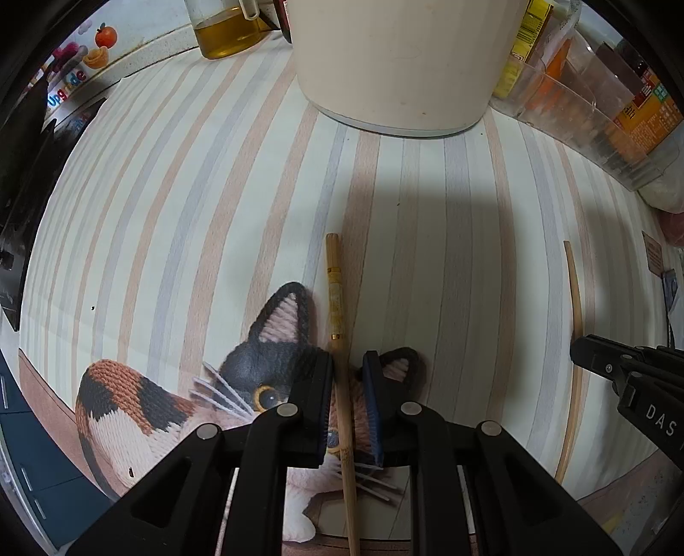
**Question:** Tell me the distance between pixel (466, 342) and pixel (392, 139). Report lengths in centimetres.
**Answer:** approx. 13.1 centimetres

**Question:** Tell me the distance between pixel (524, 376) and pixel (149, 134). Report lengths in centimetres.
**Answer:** approx. 34.9 centimetres

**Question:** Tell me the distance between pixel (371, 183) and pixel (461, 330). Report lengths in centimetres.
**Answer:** approx. 9.5 centimetres

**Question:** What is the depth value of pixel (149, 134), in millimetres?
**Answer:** approx. 162 millimetres

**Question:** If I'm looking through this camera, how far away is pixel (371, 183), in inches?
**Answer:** approx. 5.6 inches

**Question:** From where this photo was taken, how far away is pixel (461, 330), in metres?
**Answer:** approx. 0.125 metres

